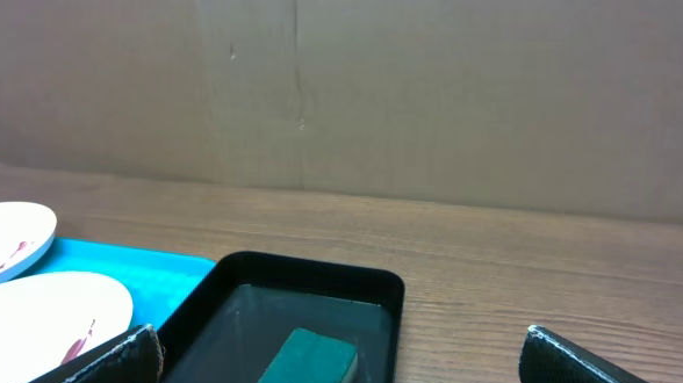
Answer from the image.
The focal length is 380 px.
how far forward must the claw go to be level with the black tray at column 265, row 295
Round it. Approx. 10 inches.
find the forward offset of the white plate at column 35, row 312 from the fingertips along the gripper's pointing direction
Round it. That'd be 8 inches.
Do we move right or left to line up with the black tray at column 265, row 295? Left for the black tray at column 265, row 295.
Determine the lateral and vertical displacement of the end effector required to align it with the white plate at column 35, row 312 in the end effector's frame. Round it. It's 12 inches left and 7 inches down.
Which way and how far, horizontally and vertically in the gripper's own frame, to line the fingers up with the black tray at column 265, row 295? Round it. Go 3 inches left and 7 inches down.
